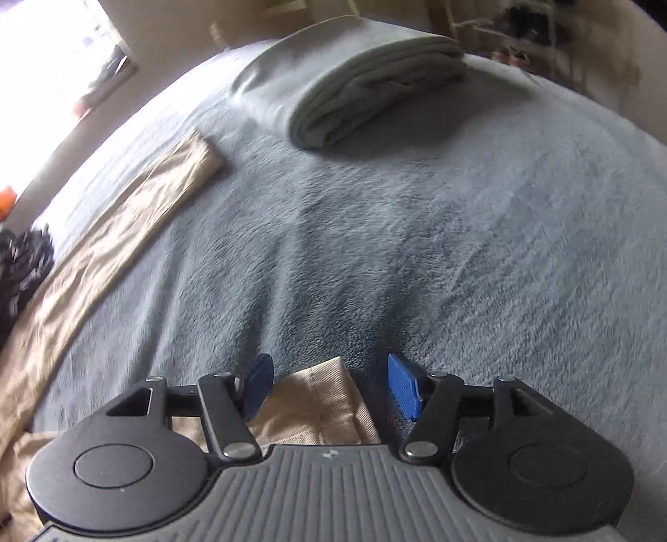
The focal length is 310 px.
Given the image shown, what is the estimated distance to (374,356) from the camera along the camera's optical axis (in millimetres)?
158

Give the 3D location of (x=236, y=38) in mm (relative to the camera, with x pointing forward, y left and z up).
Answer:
(872, 369, 961)

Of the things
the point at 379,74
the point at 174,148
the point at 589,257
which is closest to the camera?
the point at 589,257

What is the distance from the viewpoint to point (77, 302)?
0.303 metres

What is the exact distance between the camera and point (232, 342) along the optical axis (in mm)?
193

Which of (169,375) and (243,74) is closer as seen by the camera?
(169,375)

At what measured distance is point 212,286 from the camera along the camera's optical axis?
223mm

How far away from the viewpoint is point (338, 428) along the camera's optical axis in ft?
0.405

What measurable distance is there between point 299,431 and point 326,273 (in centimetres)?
10.0

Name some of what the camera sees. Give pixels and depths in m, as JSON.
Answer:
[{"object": "grey-blue fleece-covered bed", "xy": [417, 250], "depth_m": 0.182}, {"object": "folded pale grey blanket", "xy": [354, 84], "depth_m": 0.240}]

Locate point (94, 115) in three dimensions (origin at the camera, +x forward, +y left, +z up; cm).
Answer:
(110.8, 128.6, 92.9)

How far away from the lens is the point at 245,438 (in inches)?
2.45

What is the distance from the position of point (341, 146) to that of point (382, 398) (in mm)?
215

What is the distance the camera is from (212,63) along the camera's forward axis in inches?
28.95

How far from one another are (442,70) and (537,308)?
0.292 metres

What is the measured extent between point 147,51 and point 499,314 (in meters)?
1.879

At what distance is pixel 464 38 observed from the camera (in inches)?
34.73
